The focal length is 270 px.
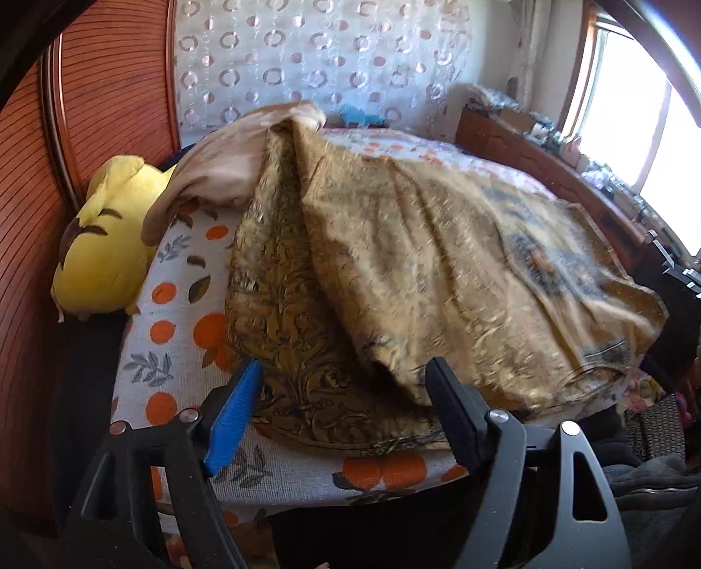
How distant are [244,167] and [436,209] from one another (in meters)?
0.178

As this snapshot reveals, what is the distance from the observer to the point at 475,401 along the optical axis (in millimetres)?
78

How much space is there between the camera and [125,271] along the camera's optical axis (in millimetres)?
336

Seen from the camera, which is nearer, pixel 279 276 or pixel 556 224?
pixel 279 276

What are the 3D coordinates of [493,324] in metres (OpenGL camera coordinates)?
(0.096, -0.019, -0.153)

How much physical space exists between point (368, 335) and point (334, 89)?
202.4 cm

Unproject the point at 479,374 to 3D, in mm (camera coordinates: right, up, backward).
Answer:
(74, -44, -130)

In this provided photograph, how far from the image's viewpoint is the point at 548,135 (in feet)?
3.938

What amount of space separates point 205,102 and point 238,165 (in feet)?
6.233

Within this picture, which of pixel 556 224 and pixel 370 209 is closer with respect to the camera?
pixel 370 209

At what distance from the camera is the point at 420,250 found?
0.187m

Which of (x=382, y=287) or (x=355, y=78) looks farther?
(x=355, y=78)

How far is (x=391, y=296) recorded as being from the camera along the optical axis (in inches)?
5.88

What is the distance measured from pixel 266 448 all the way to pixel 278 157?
23.1 cm

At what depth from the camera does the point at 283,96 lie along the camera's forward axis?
1481mm

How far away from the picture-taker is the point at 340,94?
1549mm

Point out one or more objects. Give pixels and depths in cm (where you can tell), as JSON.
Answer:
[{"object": "wooden panel", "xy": [109, 86]}, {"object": "yellow plush toy", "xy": [109, 245]}, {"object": "orange-print bedspread", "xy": [184, 349], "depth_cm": 13.0}]

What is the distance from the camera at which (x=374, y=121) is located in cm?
164.9
